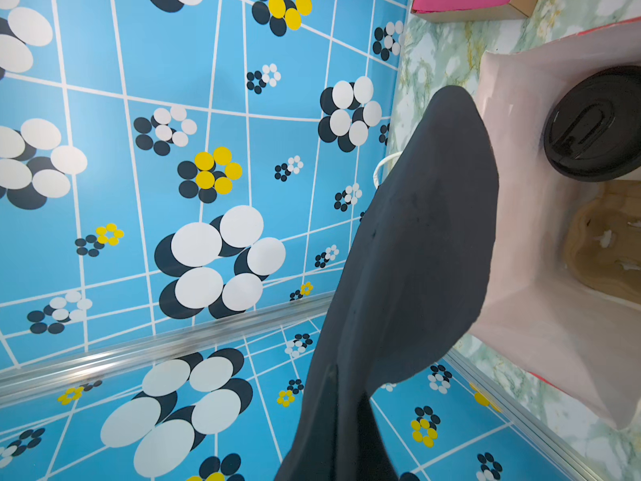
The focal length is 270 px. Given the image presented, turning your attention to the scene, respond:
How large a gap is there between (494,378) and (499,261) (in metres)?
0.321

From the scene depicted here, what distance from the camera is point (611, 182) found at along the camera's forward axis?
283mm

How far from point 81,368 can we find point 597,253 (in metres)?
0.797

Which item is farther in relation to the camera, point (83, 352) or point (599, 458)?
point (83, 352)

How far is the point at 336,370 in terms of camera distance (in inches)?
3.48

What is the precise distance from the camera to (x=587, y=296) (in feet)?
0.952

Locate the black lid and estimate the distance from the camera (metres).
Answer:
(609, 122), 0.197 metres

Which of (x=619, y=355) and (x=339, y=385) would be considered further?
(x=619, y=355)

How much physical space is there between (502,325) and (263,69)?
531mm

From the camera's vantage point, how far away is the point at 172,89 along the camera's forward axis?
44.6 centimetres

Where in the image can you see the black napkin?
(417, 250)

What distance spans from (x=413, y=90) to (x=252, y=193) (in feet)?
1.324

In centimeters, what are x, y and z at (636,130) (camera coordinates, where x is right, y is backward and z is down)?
(24.1, -18.5, -7.8)

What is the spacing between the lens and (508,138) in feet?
0.740

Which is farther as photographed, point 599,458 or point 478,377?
point 478,377

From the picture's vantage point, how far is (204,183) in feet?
1.688

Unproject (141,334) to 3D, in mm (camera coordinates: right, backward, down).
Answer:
(-342, -550, 168)

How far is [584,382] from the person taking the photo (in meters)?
0.175

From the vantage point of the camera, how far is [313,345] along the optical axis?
62.0cm
